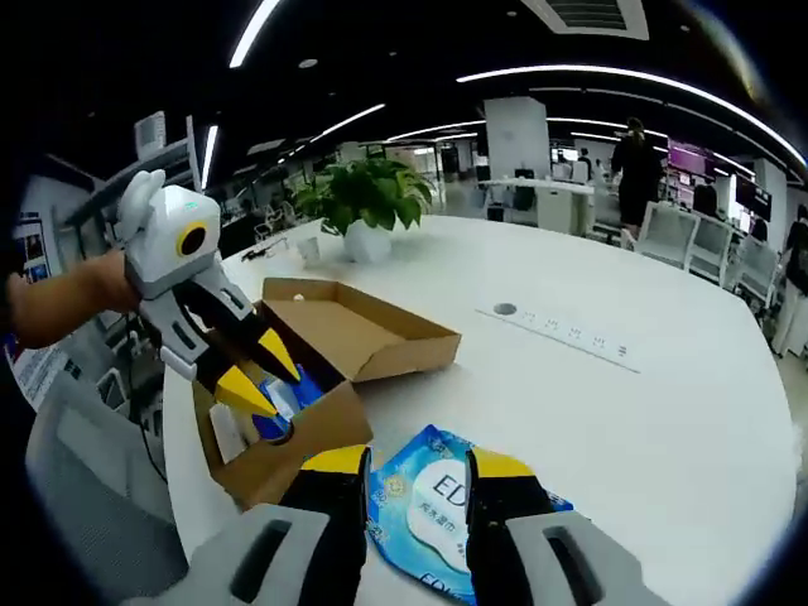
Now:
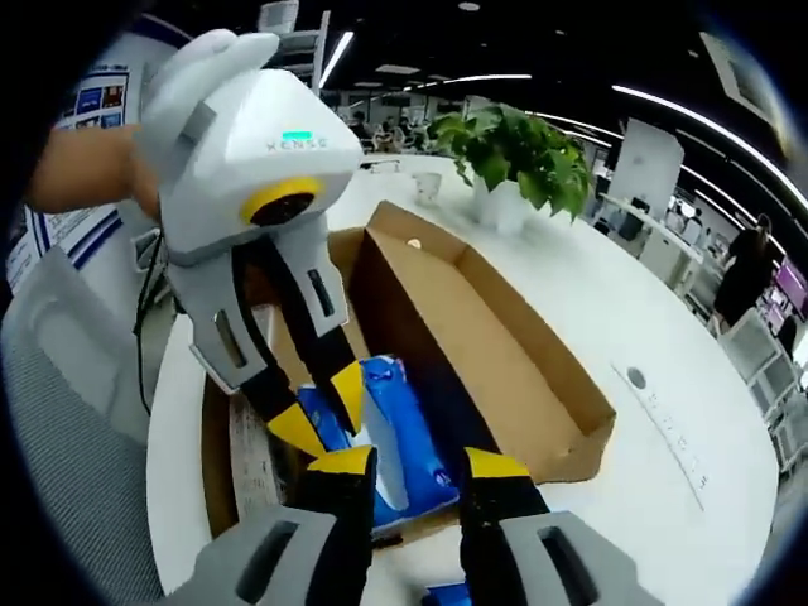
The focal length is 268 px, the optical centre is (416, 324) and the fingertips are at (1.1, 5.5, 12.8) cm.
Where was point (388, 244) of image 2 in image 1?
[279, 305]
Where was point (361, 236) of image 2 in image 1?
[261, 305]
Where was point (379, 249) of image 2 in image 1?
[272, 310]
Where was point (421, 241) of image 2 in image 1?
[302, 294]
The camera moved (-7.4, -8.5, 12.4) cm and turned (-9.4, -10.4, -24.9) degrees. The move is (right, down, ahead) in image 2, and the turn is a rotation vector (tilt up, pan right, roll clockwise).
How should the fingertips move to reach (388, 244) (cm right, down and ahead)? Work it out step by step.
Same point in image 1: (279, 305)
Lens distortion: too large to triangulate
Estimated depth ≈ 27.8 cm
Right of the camera ≈ -3.0 cm
Down from the camera ≈ -8.6 cm
From the fingertips = (right, down, depth) - fingertips = (-3.0, -8.6, 27.8) - (1.1, 5.5, 12.8) = (-4.1, -14.1, 15.0) cm
Between the fingers? no
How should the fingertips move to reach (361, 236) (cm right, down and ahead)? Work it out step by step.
Same point in image 1: (261, 305)
Lens distortion: too large to triangulate
Estimated depth ≈ 29.3 cm
Right of the camera ≈ -6.3 cm
Down from the camera ≈ -10.1 cm
From the fingertips = (right, down, depth) - fingertips = (-6.3, -10.1, 29.3) - (1.1, 5.5, 12.8) = (-7.4, -15.6, 16.5) cm
Between the fingers? no
